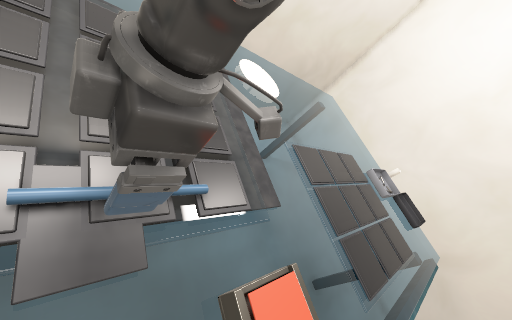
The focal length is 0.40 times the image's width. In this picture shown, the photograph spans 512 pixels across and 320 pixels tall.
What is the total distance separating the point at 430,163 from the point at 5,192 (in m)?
2.097

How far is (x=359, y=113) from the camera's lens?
6.627 ft

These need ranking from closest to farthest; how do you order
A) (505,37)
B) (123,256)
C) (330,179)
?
1. (123,256)
2. (330,179)
3. (505,37)

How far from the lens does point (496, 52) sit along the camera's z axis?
1.419 meters

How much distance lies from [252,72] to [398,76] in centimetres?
158.9

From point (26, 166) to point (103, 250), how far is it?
0.125 m

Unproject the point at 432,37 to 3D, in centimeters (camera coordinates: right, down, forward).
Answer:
(134.7, -93.5, 166.4)

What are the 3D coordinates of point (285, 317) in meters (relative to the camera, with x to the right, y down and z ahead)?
(0.041, 0.220, 0.305)

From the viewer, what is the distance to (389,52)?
1.870 metres

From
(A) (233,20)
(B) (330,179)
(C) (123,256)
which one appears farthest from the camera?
(B) (330,179)

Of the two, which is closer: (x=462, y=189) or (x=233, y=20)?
(x=233, y=20)

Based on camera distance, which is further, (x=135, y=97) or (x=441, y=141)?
(x=441, y=141)

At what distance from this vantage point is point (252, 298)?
29.0 cm

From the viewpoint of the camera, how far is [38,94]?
0.945 ft

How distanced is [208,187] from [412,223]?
3.537ft

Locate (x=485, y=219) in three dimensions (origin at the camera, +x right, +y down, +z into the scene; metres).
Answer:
(1.485, 0.385, 1.410)

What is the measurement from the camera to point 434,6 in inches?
65.59

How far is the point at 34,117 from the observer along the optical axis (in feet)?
0.887

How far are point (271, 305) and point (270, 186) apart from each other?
0.832ft

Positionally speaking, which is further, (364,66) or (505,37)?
(364,66)

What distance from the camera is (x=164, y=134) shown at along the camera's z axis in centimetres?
13.1

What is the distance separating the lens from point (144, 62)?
0.116 metres

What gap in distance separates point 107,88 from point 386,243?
0.856 m
